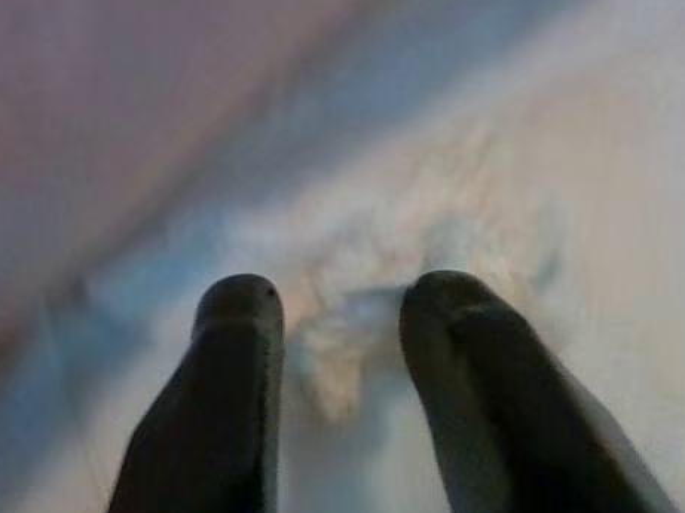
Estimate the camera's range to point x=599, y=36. about 185 millimeters
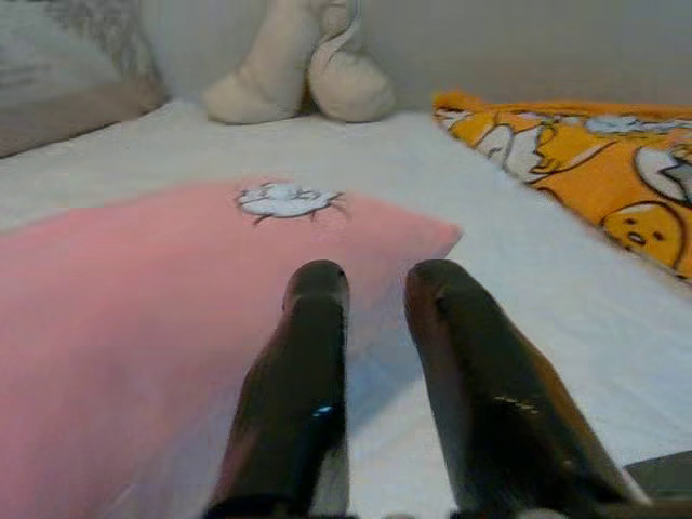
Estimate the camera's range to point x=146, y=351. about 199 millimeters
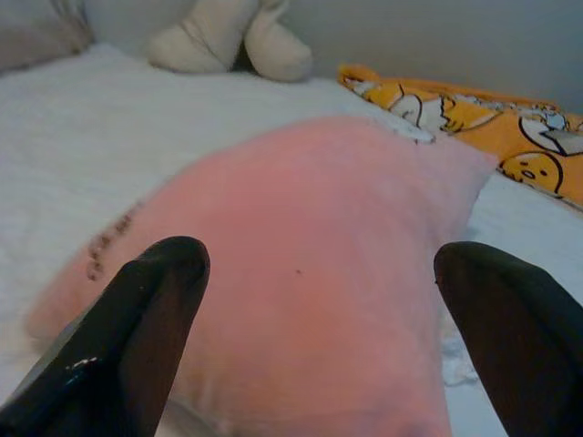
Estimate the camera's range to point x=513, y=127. about 695 millimeters
